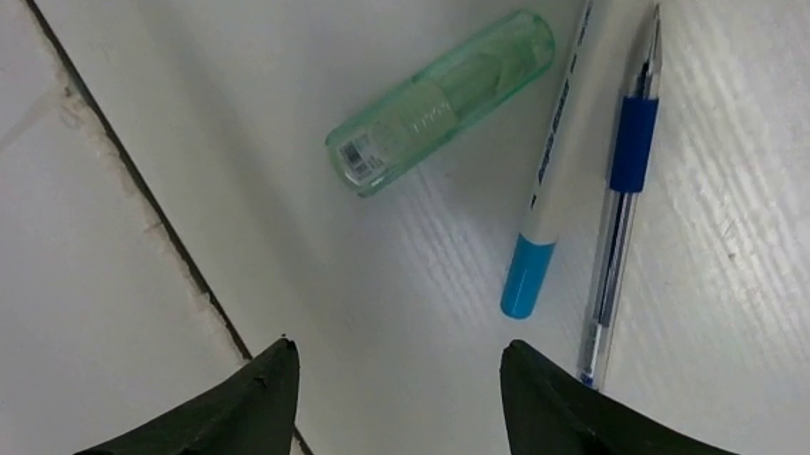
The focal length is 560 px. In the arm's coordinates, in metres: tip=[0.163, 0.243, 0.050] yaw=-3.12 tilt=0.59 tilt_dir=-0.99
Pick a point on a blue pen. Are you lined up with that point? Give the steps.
Blue pen: at (642, 96)
Going straight down, the gripper lands at: (464, 264)
Offset right in the picture: about 0.054 m
Offset up in the picture: about 0.062 m
Picture right, in the arm's axes = (cos(yaw), sin(yaw)) = (cos(-3.12), sin(-3.12)) = (-1.000, -0.022)
Picture up, in the arm's axes = (-sin(yaw), cos(yaw)) = (0.022, -1.000)
Move = offset right * picture right + offset up * picture up = 0.054 * (-1.000, -0.022) + 0.062 * (0.022, -1.000) = (-0.053, -0.063) m
New position = tip + move = (0.163, 0.243) + (-0.053, -0.063) = (0.110, 0.180) m
Length of the move = sqrt((-0.053)^2 + (-0.063)^2) = 0.082 m
Lined up (within 0.02 m)? 0.082 >= 0.02, so no
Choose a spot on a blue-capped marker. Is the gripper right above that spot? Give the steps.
Blue-capped marker: at (609, 7)
Going straight down, the gripper lands at: (464, 264)
Offset right in the picture: about 0.042 m
Offset up in the picture: about 0.087 m
Picture right, in the arm's axes = (cos(yaw), sin(yaw)) = (cos(-3.12), sin(-3.12)) = (-1.000, -0.022)
Picture up, in the arm's axes = (-sin(yaw), cos(yaw)) = (0.022, -1.000)
Move = offset right * picture right + offset up * picture up = 0.042 * (-1.000, -0.022) + 0.087 * (0.022, -1.000) = (-0.040, -0.088) m
New position = tip + move = (0.163, 0.243) + (-0.040, -0.088) = (0.123, 0.155) m
Length of the move = sqrt((-0.040)^2 + (-0.088)^2) = 0.097 m
Lined up (within 0.02 m)? 0.097 >= 0.02, so no
